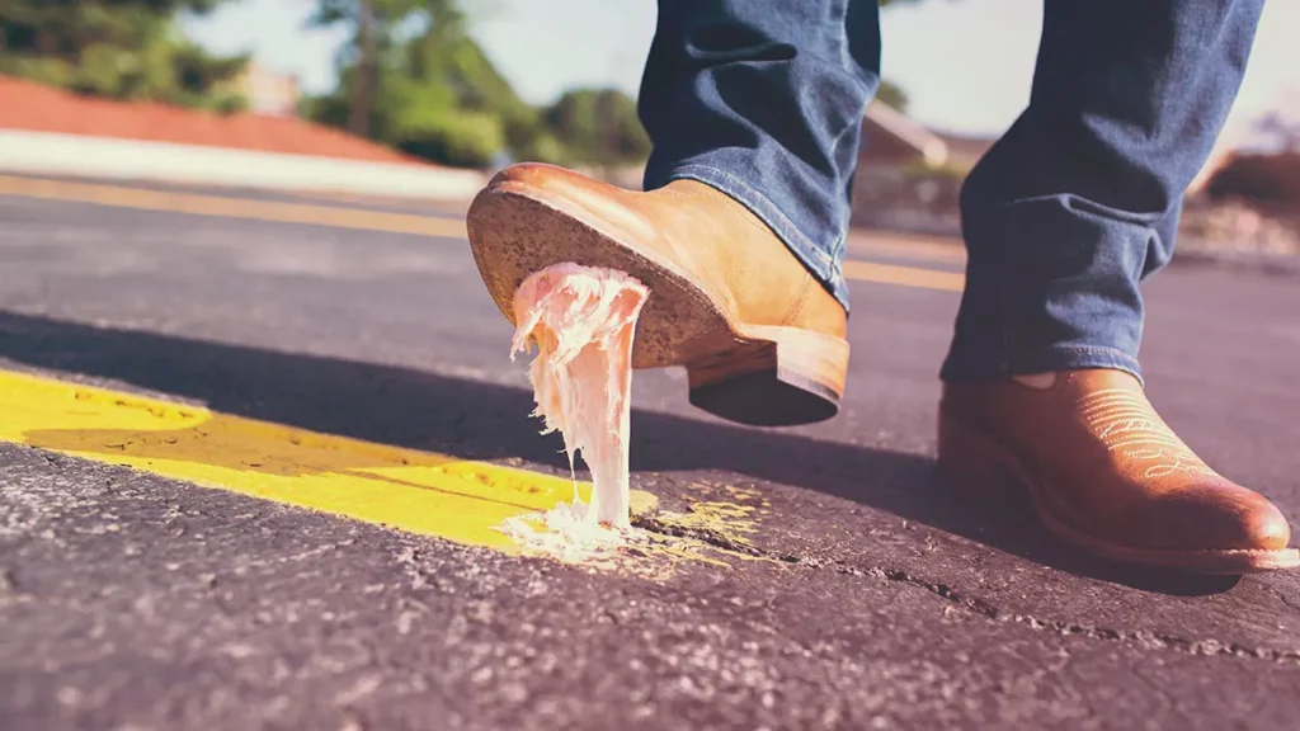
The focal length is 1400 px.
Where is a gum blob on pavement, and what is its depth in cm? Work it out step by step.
Location: (582, 395)
Opposite edges: (577, 264), (584, 553)
Size in the image = √((584 − 577)² + (553 − 264)²) = 289 px
True size ≈ 16.3 cm
Depth = focal length × true size / size in the image = 1400 × 16.3 / 289 = 79.0 cm
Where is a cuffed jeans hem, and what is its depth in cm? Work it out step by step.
Location: (1039, 363)
Opposite edges: (942, 368), (1135, 358)
Size in the image = √((1135 − 942)² + (368 − 358)²) = 193 px
True size ≈ 12.9 cm
Depth = focal length × true size / size in the image = 1400 × 12.9 / 193 = 93.6 cm
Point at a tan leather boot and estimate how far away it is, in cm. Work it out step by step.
Location: (689, 283)
Opposite edges: (489, 185), (846, 372)
Size in the image = √((846 − 489)² + (372 − 185)²) = 403 px
True size ≈ 23.7 cm
Depth = focal length × true size / size in the image = 1400 × 23.7 / 403 = 82.3 cm
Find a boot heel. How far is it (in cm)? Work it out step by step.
Location: (772, 377)
Opposite edges: (691, 387), (848, 368)
Size in the image = √((848 − 691)² + (387 − 368)²) = 158 px
True size ≈ 10.1 cm
Depth = focal length × true size / size in the image = 1400 × 10.1 / 158 = 89.5 cm
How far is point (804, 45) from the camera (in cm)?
91.9
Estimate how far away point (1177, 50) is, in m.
0.89
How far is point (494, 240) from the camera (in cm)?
77.1
